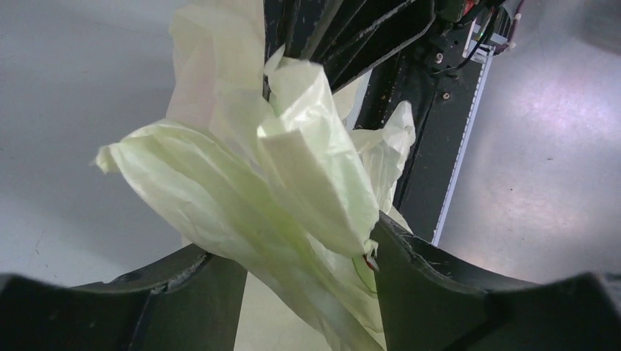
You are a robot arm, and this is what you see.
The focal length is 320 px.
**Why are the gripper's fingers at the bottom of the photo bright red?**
They aren't red; the gripper's fingers are black.

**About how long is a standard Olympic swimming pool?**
50 metres

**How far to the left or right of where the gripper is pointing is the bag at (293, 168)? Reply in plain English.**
With respect to the gripper tips, the lateral displacement of the bag at (293, 168) is 0.4 cm left.

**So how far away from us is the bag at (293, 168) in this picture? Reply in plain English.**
Seen from the camera, the bag at (293, 168) lies at a depth of 8.4 cm.

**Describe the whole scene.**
A thin, crumpled, pale yellow-green item is bunched up in the middle of the view, between two dark gripper fingers. Behind it are dark mechanical parts with some cables, and smooth greyish surfaces fill the background.

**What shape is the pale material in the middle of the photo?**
Irregular and crumpled

